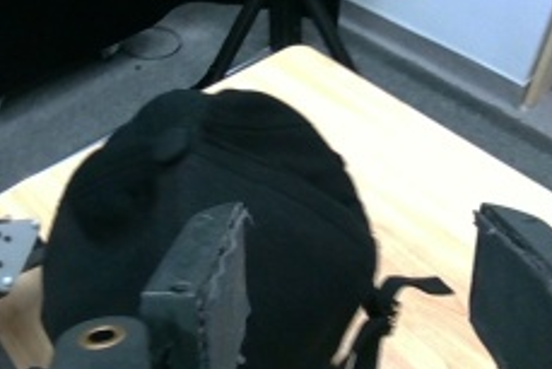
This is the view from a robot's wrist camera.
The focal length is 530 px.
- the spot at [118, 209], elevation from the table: 23 cm
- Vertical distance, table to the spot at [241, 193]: 25 cm
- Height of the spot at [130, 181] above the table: 24 cm
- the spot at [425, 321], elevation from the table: 0 cm
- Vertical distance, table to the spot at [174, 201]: 26 cm
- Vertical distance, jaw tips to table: 31 cm
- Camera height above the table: 40 cm
